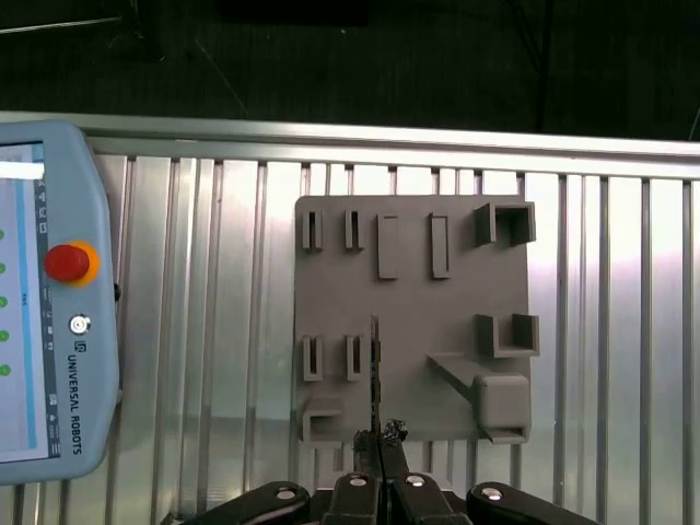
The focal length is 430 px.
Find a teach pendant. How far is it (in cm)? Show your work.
Position in the image: (55, 306)
Opposite edges: (59, 123), (59, 478)
Apparent size = 478 - 123 = 355 px
Real size ≈ 28.8 cm
Depth = focal length × real size / apparent size = 430 × 28.8 / 355 = 34.9 cm
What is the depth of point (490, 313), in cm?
38.3
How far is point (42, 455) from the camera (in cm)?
34.4
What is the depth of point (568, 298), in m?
0.39
